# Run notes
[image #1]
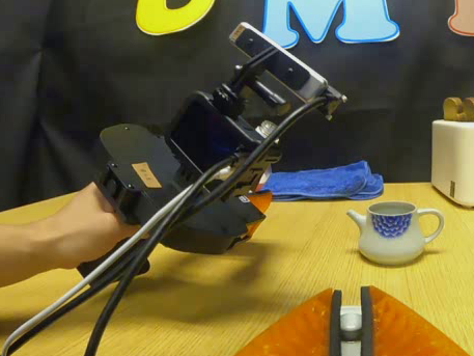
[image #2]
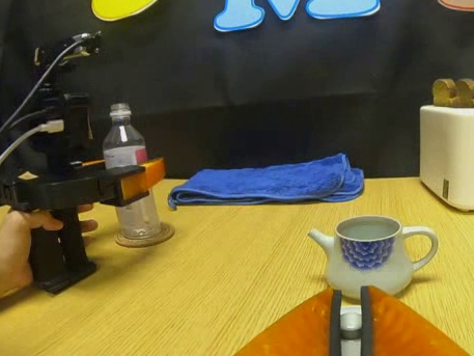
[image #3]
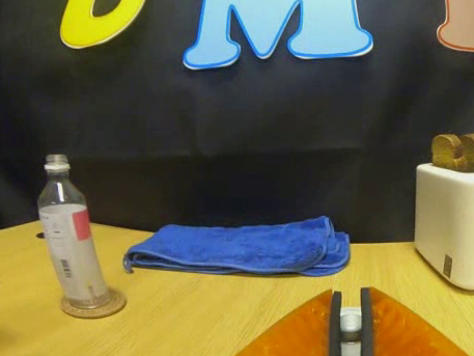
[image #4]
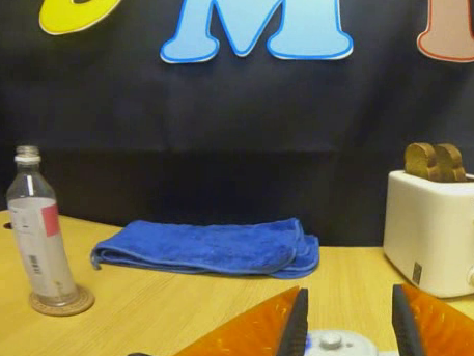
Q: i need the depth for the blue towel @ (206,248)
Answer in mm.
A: 514 mm
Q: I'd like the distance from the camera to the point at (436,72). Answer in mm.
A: 499 mm
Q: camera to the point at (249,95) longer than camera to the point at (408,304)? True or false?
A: true
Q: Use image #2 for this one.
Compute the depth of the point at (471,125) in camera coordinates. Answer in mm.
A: 347 mm
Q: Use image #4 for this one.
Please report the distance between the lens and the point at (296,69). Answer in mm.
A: 543 mm
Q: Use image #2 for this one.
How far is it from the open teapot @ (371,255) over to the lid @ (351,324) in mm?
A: 149 mm
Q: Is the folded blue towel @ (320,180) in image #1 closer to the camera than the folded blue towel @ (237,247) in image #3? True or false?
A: false
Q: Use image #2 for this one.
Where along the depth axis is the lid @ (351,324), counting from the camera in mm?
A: 111 mm
